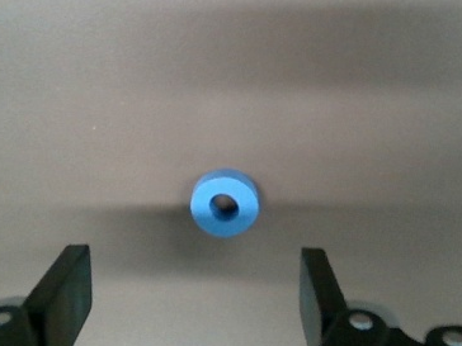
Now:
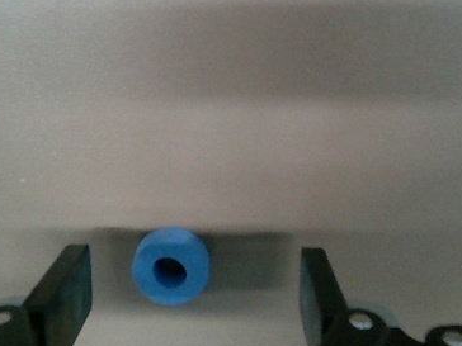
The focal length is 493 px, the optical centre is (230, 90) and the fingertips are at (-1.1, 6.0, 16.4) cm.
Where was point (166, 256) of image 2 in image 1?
[221, 192]
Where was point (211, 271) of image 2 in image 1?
[258, 209]
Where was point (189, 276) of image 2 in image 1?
[241, 212]
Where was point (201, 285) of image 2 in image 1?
[248, 224]
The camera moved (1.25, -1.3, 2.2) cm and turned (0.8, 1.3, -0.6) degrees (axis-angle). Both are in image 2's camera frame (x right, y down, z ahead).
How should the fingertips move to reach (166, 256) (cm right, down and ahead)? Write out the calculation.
In image 1: (221, 192)
Lens distortion: small
Corrected for the turn = (221, 192) rotated by (-0.8, -1.3, 0.6) degrees = (209, 199)
Disparity in y = 199 - 256 = -57 px
Pixels from centre = 199 - 90 = 109 px
Depth = (focal length · move down - pixels from centre · move ahead) / disparity = (493 · (-1.3) - 109 · 2.2) / (-57) = (-640.9 - 239.8) / (-57) = -880.7 / (-57) = 15.5 cm
Right of the camera = (x - centre x) · depth / focal length = (166 - 230) · 15.5 / 493 = -2.0 cm
Down from the camera = (y - centre y) · depth / focal length = (256 - 90) · 15.5 / 493 = 5.2 cm
Offset = (right, down, depth) - fingertips = (-2.0, 5.2, 15.5) - (-1.1, 6.0, 16.4) = (-0.9, -0.8, -0.9) cm
Is that point where the fingertips would close? yes
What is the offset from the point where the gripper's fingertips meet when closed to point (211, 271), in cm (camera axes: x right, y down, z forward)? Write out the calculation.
In image 1: (258, 209)
Lens distortion: small
Corrected for the turn = (258, 209) rotated by (-0.8, -1.3, 0.6) degrees = (246, 216)
Disparity in y = 216 - 271 = -55 px
Pixels from centre = 216 - 90 = 126 px
Depth = (focal length · move down - pixels from centre · move ahead) / disparity = (493 · (-1.3) - 126 · 2.2) / (-55) = (-640.9 - 277.2) / (-55) = -918.1 / (-55) = 16.7 cm
Right of the camera = (x - centre x) · depth / focal length = (211 - 230) · 16.7 / 493 = -0.6 cm
Down from the camera = (y - centre y) · depth / focal length = (271 - 90) · 16.7 / 493 = 6.1 cm
Offset = (right, down, depth) - fingertips = (-0.6, 6.1, 16.7) - (-1.1, 6.0, 16.4) = (0.5, 0.1, 0.3) cm
Is that point where the fingertips would close? yes
